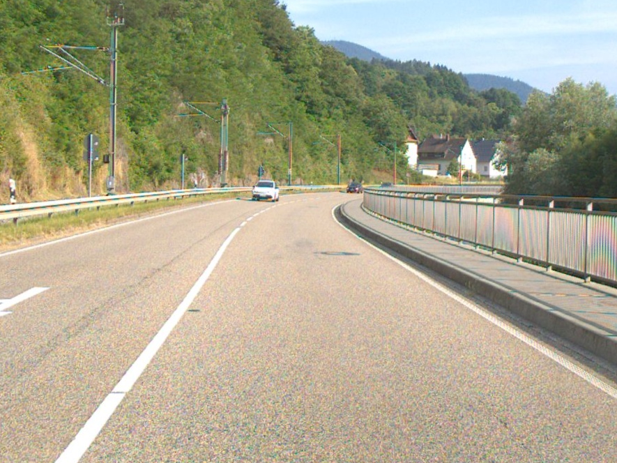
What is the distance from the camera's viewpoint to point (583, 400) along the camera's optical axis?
818 cm

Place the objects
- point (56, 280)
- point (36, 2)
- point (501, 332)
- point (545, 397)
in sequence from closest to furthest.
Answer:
point (545, 397)
point (501, 332)
point (56, 280)
point (36, 2)

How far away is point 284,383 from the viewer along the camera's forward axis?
8665mm

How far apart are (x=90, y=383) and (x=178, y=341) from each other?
7.74 feet

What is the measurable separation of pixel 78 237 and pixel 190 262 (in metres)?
8.47

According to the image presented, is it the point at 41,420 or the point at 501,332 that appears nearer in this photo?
the point at 41,420

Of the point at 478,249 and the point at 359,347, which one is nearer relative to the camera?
the point at 359,347

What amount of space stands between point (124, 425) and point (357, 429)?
1.45m

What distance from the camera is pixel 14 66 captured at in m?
69.3

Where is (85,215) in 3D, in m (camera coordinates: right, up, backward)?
(-6.87, 0.46, -34.69)

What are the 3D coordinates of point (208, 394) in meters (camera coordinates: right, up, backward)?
(-0.72, -1.11, -8.12)

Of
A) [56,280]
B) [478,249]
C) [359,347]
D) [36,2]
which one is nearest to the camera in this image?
[359,347]

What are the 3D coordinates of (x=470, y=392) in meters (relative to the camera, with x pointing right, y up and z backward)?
(1.19, -1.12, -8.30)

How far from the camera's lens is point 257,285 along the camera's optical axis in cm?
1694

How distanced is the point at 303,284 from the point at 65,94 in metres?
63.7

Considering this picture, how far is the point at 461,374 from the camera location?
9.23m

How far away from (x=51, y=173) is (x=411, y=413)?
2605 inches

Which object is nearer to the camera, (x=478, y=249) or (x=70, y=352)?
(x=70, y=352)

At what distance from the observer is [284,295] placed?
50.9 feet

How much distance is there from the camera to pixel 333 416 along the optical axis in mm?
7332

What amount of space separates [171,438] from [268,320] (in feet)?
19.3

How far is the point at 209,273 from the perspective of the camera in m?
19.0

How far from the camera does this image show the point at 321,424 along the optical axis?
713 cm
